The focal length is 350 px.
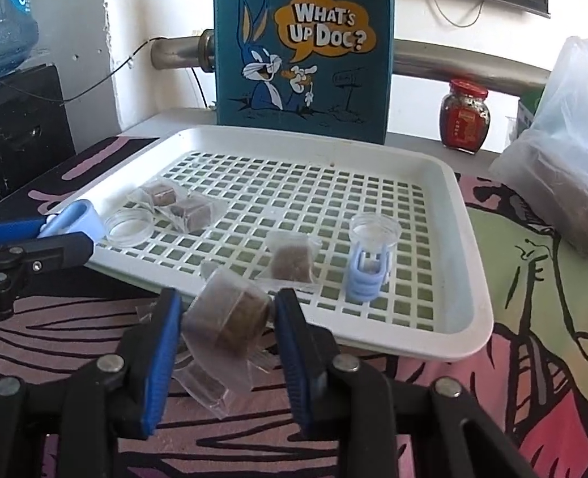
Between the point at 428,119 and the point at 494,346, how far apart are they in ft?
4.981

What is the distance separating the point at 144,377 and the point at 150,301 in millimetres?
154

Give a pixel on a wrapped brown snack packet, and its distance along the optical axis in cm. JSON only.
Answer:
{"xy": [229, 314], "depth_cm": 12.0}

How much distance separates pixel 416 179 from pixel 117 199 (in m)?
0.298

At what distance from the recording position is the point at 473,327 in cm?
16.3

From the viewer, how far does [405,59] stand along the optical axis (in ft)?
1.572

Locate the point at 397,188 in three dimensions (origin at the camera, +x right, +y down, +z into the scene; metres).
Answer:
(0.105, -0.048, 0.336)

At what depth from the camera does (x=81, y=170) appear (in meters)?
0.366

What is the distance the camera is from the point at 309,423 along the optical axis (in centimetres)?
7.2

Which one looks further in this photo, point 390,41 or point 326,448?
point 390,41

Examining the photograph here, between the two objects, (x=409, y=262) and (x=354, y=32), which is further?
(x=354, y=32)

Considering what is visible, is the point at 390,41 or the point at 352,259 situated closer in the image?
the point at 352,259

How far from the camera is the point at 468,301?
183 millimetres

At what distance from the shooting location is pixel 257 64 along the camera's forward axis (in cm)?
45.2

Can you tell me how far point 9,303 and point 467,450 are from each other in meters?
0.151

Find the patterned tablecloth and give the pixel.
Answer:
(515, 391)

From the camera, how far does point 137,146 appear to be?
42.0cm

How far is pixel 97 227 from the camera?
0.574ft

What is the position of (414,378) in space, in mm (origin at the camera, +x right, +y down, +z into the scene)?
(71, 79, 179)
